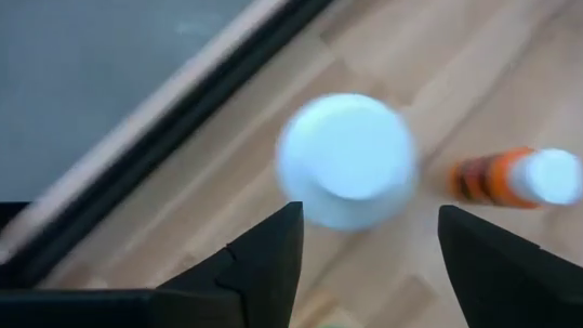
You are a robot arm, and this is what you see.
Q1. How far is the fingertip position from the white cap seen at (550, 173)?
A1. 10.8 centimeters

